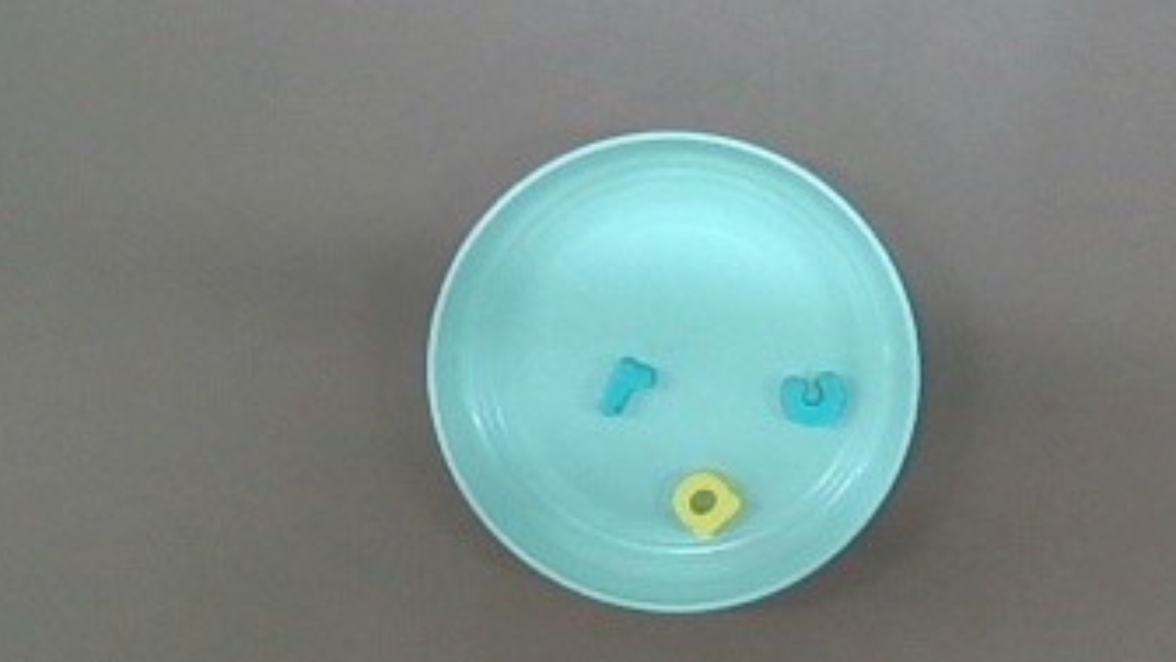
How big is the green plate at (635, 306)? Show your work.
Physical span ~ 19.7 cm
Opposite edges: (428, 373), (918, 373)
Span in pixels = 918 - 428 = 490 px
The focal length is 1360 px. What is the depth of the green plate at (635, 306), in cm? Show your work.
Distance from the camera = focal length * physical span / span in pixels = 1360 * 19.7 / 490 = 54.7 cm
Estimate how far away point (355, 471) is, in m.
0.58
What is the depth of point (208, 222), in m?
0.56
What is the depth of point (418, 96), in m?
0.56
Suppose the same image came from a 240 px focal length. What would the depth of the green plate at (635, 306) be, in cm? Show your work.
Distance from the camera = focal length * physical span / span in pixels = 240 * 19.7 / 490 = 9.6 cm
